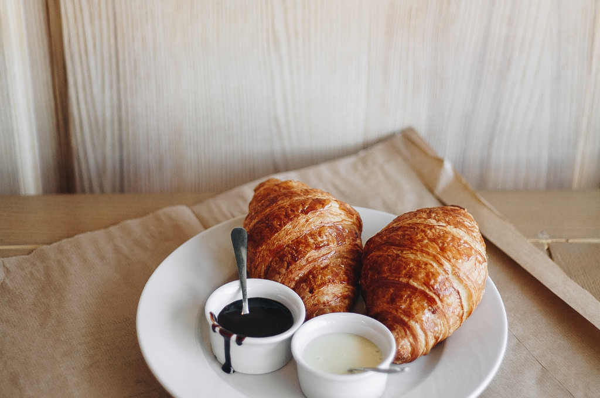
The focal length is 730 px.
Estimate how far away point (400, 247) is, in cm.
51.1
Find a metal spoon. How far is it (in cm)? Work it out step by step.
Pixel: (241, 262)
Opposite edges: (238, 226), (245, 314)
Span in the image = sqrt((245 - 238)^2 + (314 - 226)^2) = 88 px
True span ≈ 6.3 cm
Depth = focal length * true span / span in the image = 730 * 6.3 / 88 = 52.3 cm
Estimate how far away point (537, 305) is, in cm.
57.0
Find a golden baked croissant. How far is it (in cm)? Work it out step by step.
Pixel: (423, 277)
Opposite edges: (394, 361), (450, 206)
Span in the image = sqrt((450 - 394)^2 + (361 - 206)^2) = 165 px
True span ≈ 11.3 cm
Depth = focal length * true span / span in the image = 730 * 11.3 / 165 = 50.0 cm
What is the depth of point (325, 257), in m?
0.53
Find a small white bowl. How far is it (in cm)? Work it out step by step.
Pixel: (254, 347)
Opposite edges: (253, 373), (255, 278)
Span in the image = sqrt((255 - 253)^2 + (373 - 278)^2) = 95 px
True span ≈ 6.3 cm
Depth = focal length * true span / span in the image = 730 * 6.3 / 95 = 48.4 cm
